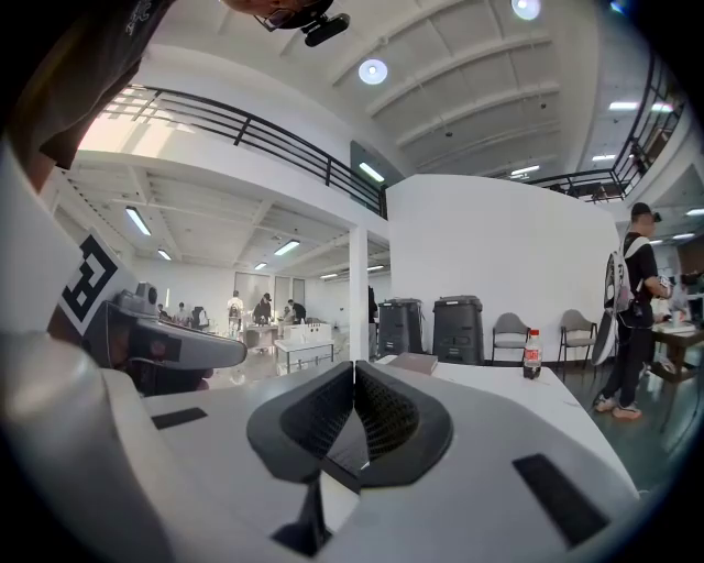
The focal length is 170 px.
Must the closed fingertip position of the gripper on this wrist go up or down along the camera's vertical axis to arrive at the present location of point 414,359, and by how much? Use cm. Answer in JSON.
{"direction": "down", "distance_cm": 27.2}

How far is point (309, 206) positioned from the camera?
2108 mm

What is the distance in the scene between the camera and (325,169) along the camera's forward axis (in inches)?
97.37

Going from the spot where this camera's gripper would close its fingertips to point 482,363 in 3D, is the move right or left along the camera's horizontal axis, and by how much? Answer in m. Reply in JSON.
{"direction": "right", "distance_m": 1.527}

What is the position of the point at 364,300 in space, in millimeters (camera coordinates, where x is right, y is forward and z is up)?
(183, 2600, -326)

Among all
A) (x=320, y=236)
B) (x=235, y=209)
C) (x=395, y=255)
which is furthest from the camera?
(x=320, y=236)

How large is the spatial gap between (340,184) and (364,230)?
1026mm

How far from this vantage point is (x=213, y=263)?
4.563 metres

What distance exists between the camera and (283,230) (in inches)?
126.55

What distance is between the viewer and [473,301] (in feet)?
5.330

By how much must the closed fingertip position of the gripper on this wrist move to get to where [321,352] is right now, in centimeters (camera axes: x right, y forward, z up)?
(-44.0, 214.0, -98.2)

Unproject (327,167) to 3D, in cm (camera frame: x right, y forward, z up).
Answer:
(-43.9, 250.3, 191.7)

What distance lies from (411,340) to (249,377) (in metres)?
2.678

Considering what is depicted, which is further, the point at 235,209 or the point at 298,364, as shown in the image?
the point at 235,209

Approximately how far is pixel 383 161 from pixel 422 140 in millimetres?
1856

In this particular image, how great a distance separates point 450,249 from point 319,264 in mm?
4061

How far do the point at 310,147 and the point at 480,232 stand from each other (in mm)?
3046

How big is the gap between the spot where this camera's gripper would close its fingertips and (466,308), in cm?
200.3

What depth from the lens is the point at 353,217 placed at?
260.0 centimetres

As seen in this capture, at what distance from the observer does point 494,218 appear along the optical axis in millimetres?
1975

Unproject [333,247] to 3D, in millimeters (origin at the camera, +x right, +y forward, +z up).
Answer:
(-456, 3888, 765)

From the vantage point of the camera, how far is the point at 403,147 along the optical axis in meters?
4.547

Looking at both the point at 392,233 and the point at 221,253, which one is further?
the point at 221,253

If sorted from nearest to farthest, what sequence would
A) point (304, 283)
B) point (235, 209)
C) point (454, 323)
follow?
point (454, 323) < point (235, 209) < point (304, 283)

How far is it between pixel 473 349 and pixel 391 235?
8.210 feet

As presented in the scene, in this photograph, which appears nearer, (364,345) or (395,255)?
(364,345)

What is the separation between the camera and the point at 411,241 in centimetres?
295.4
